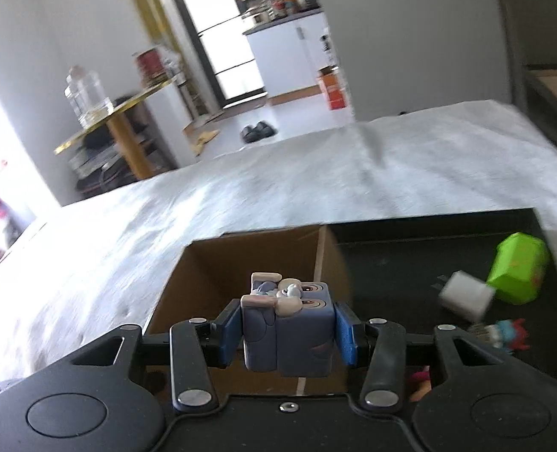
**Question:** If I drew a straight line from the surface at (355,306) to the surface at (445,74), how long would it be? Reply in plain English.
**Answer:** My estimate is 1.43 m.

**Question:** Does the surface at (393,73) or the surface at (303,166) sit farther from the camera? Reply in plain English.
**Answer:** Looks like the surface at (393,73).

**Question:** distance from camera to the surface at (445,74)? Reply in plain English.
**Answer:** Approximately 1.24 m.

**Question:** Distance of the surface at (549,232) from camera < 0.56 m? Reply YES or NO.
**Answer:** YES

**Question:** Guess how far the surface at (228,1) is from the lens. Reply in plain English.
**Answer:** It's 2.46 m away.

**Question:** So how far away from us is the surface at (255,12) in this picture? Reply in plain English.
**Answer:** About 2.19 m.

